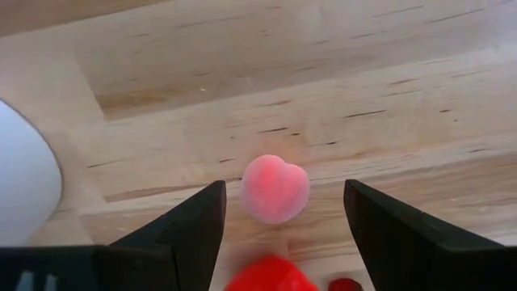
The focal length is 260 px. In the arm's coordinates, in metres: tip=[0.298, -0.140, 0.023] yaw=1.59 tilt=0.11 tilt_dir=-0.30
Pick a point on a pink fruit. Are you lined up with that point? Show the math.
Pink fruit: at (275, 180)
Spot straight below the gripper: (285, 161)
Offset right in the picture: about -0.004 m
Offset up in the picture: about -0.007 m
Picture right, in the arm's axes = (cos(yaw), sin(yaw)) = (cos(1.59), sin(1.59)) = (-0.019, 1.000)
Picture up, in the arm's axes = (-sin(yaw), cos(yaw)) = (-1.000, -0.019)
Move = offset right * picture right + offset up * picture up = -0.004 * (-0.019, 1.000) + (-0.007) * (-1.000, -0.019) = (0.007, -0.004) m
Goal = tip + move = (0.298, -0.140) + (0.007, -0.004) = (0.305, -0.144) m
Length of the move = sqrt(0.007^2 + (-0.004)^2) = 0.008 m
Lined up (within 0.02 m)? 0.008 < 0.02, so yes
